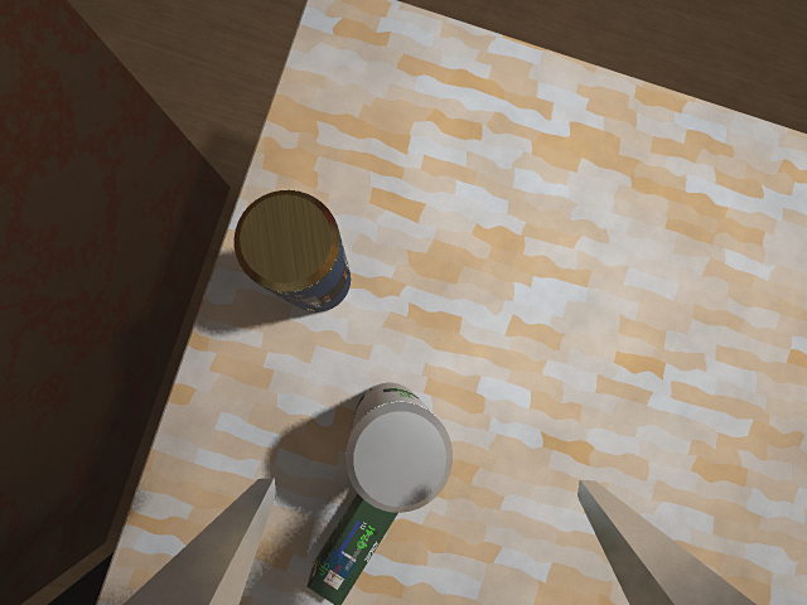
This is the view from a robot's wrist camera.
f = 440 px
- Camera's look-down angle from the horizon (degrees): 83 deg
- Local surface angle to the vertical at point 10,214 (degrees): 0 deg
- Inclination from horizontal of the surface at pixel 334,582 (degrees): 0 deg
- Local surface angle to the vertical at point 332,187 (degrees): 90 deg
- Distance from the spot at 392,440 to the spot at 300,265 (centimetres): 9.7 centimeters
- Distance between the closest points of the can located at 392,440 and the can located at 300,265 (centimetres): 6.9 centimeters
